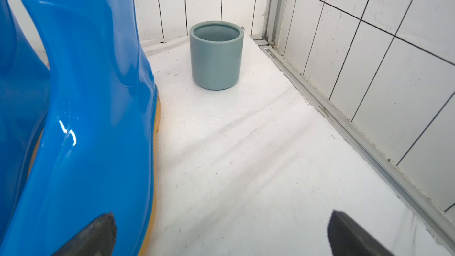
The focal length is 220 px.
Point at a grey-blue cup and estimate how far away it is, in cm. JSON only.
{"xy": [206, 43], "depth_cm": 28.0}
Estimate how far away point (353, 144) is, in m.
0.31
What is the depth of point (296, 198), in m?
0.20
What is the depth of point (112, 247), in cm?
9.4
